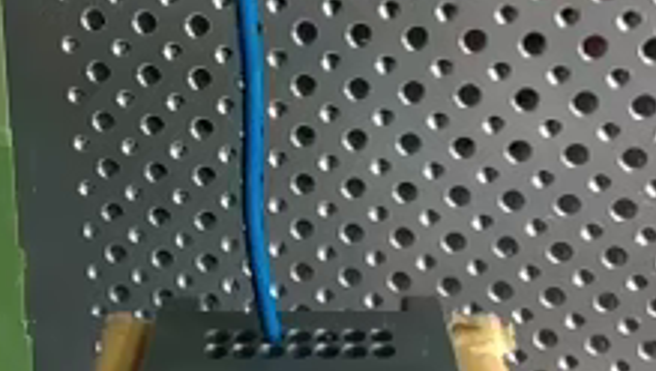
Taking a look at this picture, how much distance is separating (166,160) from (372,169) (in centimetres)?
8.2

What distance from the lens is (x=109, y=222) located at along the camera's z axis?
37.0cm

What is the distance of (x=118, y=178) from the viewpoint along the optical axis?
0.360m

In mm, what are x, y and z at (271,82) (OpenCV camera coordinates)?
(-21, -38, 334)

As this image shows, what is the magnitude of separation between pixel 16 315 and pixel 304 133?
15.9 cm

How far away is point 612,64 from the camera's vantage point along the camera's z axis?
0.313 meters

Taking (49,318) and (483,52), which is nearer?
(483,52)

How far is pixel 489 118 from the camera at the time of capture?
0.335 m

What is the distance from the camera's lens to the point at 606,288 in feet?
1.159

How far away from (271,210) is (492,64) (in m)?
0.104

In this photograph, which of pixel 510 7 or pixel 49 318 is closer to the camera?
pixel 510 7

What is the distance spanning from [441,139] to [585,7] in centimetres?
6.7

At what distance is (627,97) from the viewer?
0.318 metres

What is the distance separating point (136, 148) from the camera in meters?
0.357

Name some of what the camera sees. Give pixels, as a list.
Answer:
- blue cable (250,103)

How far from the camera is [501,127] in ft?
1.098

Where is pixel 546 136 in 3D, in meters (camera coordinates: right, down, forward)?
(0.079, -0.018, 0.331)
